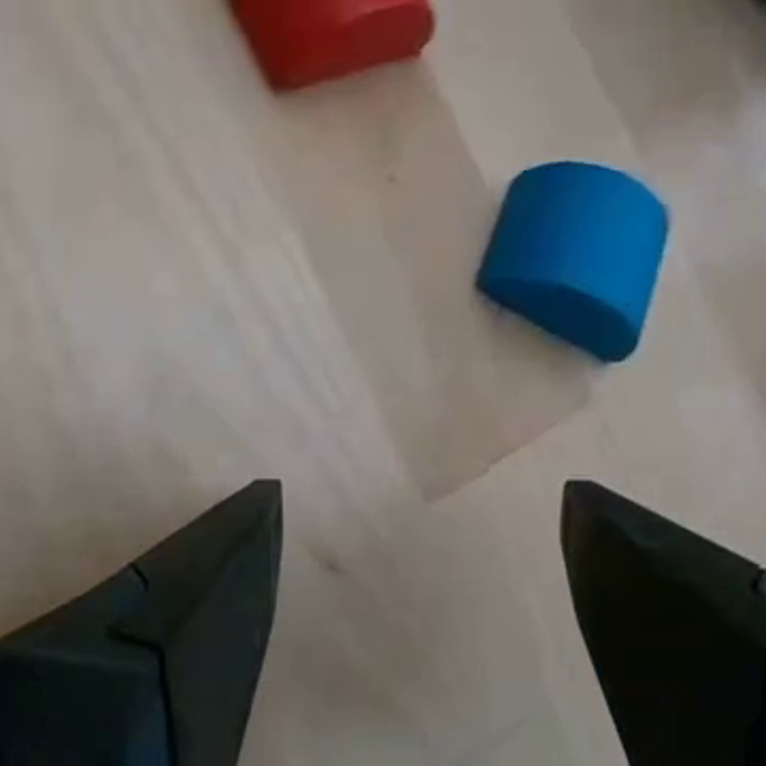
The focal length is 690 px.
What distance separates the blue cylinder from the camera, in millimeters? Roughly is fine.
135 mm

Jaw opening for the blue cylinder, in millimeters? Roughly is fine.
36 mm

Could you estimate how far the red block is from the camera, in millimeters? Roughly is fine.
130 mm

